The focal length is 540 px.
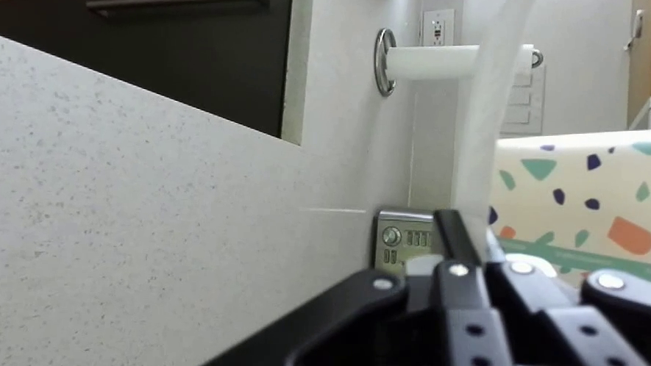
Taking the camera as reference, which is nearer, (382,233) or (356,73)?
(356,73)

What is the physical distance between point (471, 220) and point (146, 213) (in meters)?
0.393

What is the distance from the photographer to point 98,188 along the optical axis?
0.442m

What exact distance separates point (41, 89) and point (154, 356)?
260mm

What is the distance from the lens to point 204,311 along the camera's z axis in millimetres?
581

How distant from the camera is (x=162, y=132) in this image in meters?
0.507

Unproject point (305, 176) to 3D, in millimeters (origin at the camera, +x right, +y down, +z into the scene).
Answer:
(-28, -10, 794)

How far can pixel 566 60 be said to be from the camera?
1259mm

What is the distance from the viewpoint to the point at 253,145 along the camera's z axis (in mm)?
655

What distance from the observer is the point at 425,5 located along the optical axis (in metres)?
1.383

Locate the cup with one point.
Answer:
(625, 206)

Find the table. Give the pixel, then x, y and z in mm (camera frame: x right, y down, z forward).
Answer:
(103, 252), at (-179, 56, 448)

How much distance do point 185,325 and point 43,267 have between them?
0.602 feet

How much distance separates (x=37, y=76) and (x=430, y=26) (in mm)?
1140

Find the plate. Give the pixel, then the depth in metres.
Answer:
(489, 82), 0.160 metres

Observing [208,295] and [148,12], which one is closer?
[208,295]

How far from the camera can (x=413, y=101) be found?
4.429ft

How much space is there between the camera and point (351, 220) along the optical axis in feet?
3.210

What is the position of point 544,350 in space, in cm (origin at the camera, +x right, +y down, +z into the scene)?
(4.1, 3.2, 9.9)

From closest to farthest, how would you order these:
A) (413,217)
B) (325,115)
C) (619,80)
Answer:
(325,115) < (413,217) < (619,80)
